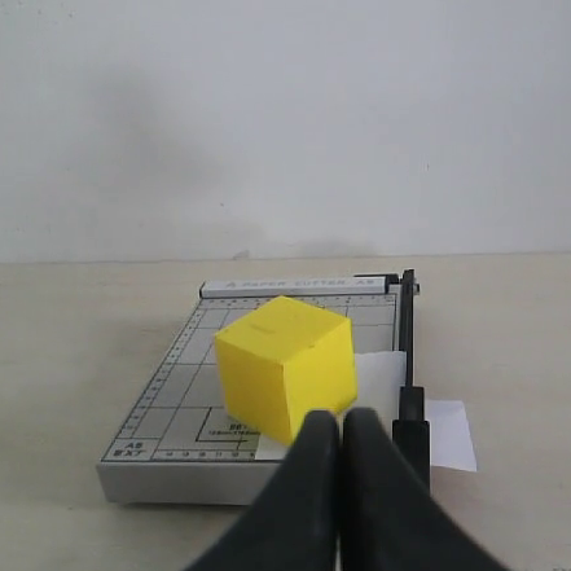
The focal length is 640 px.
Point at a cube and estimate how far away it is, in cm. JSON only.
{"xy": [285, 356], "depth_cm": 35.8}
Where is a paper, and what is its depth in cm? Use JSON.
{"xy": [380, 369], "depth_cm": 44.1}
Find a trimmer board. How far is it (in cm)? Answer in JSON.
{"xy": [179, 449], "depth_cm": 38.8}
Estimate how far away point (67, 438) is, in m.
0.47
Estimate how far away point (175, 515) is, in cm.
39.1
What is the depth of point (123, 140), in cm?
67.8
